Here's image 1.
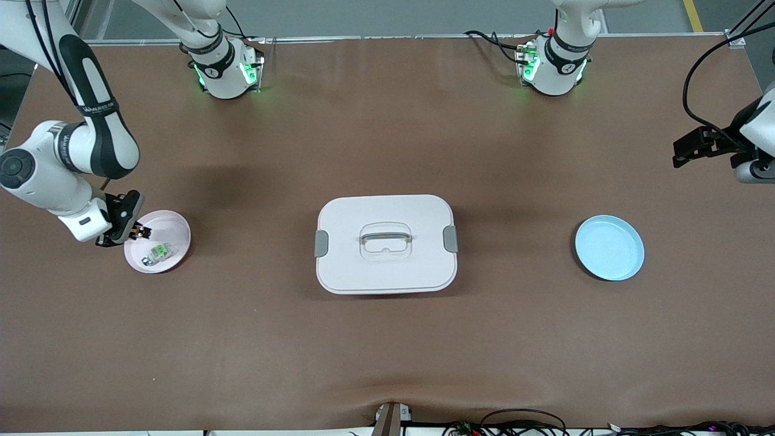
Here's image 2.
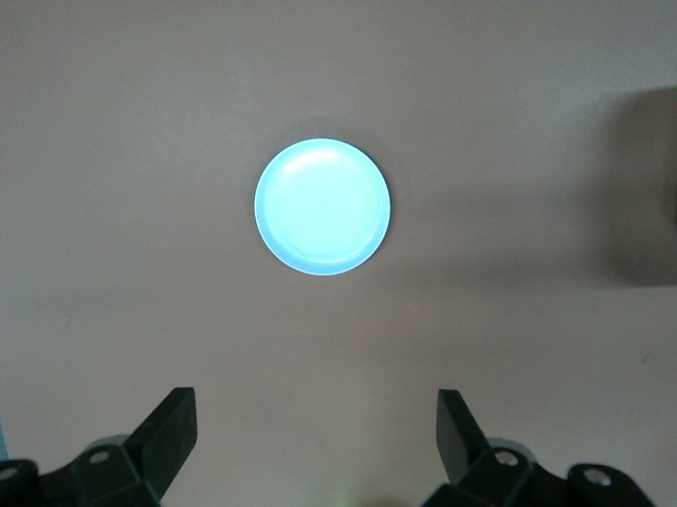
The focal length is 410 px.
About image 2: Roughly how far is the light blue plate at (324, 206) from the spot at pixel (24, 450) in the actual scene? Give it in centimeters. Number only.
68.9
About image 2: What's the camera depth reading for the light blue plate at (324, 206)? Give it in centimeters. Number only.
57.0
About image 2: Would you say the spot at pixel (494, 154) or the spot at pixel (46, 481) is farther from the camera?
spot at pixel (494, 154)
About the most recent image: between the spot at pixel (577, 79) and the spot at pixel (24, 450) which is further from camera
spot at pixel (24, 450)
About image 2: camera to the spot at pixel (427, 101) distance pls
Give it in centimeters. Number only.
53.2
